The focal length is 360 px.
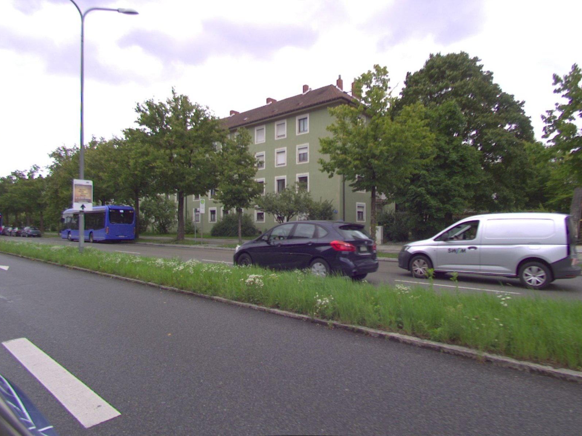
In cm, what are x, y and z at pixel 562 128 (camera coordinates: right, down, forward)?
(891, -286, 1157)

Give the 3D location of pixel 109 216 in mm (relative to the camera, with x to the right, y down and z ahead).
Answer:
(-15558, -169, 31810)

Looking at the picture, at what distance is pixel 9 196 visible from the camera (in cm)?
6084

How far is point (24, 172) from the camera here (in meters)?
65.4

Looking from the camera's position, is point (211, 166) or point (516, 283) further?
point (211, 166)

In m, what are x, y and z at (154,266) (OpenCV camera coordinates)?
(-3.36, 1.16, 9.08)

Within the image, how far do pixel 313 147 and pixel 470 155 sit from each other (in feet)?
55.4

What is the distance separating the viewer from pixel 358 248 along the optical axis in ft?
25.4

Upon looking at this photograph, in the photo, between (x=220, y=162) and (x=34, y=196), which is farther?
(x=34, y=196)

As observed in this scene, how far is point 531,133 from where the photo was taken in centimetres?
2554

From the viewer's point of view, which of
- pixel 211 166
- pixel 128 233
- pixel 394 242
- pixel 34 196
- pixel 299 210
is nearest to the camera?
pixel 394 242

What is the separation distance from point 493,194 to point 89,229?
33.9 metres

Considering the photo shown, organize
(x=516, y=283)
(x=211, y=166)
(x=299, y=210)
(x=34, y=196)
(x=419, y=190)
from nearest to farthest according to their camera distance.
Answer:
(x=516, y=283)
(x=419, y=190)
(x=211, y=166)
(x=299, y=210)
(x=34, y=196)

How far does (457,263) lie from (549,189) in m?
41.0

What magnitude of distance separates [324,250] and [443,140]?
16.5 m

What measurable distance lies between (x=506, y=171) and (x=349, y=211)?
13.7 metres

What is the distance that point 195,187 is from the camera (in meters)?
28.1

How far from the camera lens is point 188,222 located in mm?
46324

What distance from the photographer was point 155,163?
28.0 meters

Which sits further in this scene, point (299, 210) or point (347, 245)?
point (299, 210)

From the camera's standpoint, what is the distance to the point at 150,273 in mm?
8759

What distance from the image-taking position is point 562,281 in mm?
7921

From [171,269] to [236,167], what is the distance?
17.2m
